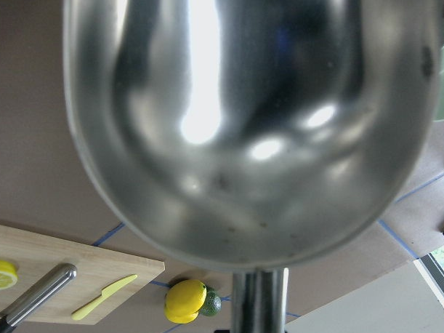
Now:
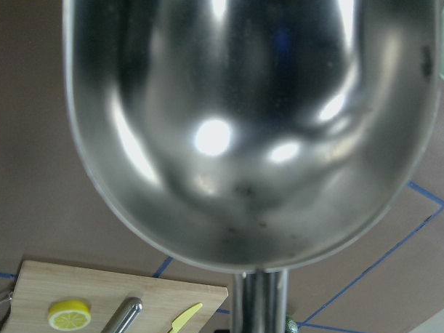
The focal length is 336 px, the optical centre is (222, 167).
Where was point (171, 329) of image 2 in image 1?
[100, 295]
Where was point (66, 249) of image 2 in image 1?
[2, 207]
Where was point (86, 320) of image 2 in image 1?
[12, 281]
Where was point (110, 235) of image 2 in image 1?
[55, 200]
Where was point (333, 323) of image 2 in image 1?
hidden
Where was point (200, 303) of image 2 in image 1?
[136, 275]
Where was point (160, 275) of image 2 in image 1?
[99, 245]
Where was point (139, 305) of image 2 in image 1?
[73, 272]
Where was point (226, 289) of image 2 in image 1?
[163, 263]
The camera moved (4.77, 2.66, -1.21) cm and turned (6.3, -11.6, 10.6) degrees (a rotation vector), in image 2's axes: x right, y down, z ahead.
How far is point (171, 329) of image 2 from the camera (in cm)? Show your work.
In image 1: (100, 295)
Lens distortion: small
Without the rotation = (100, 295) rotated by (-6.3, 11.6, -10.6) degrees = (197, 347)
Disparity in x = 197 - 171 = 26 px
Pixels from centre = 197 - 222 = -25 px
Depth = (focal length * move right - pixels from centre * move ahead) / disparity = (336 * 4.77 - (-25) * (-1.21)) / 26 = (1602.72 - 30.25) / 26 = 1572.47 / 26 = 60.5 cm
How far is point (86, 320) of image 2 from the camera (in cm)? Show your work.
In image 1: (12, 281)
Lens distortion: small
Without the rotation = (12, 281) rotated by (-6.3, 11.6, -10.6) degrees = (115, 341)
Disparity in x = 115 - 86 = 29 px
Pixels from centre = 115 - 222 = -107 px
Depth = (focal length * move right - pixels from centre * move ahead) / disparity = (336 * 4.77 - (-107) * (-1.21)) / 29 = (1602.72 - 129.47) / 29 = 1473.25 / 29 = 50.8 cm
